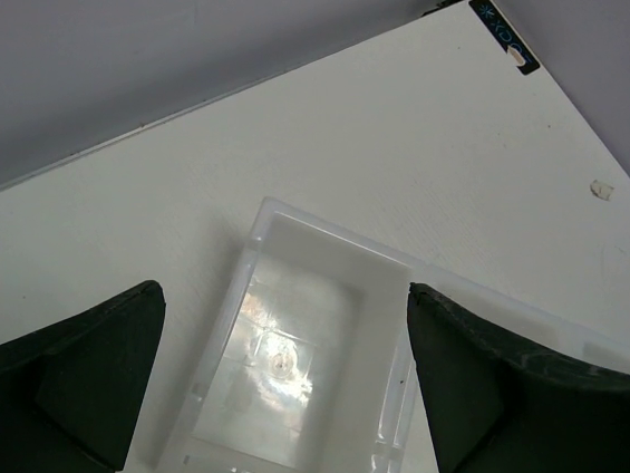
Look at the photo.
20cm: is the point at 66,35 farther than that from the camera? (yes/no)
Yes
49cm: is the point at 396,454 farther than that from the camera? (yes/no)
No
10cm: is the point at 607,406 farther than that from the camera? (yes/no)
No
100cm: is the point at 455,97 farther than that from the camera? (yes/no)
No
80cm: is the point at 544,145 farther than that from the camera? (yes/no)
No
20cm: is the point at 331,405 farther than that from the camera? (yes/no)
Yes
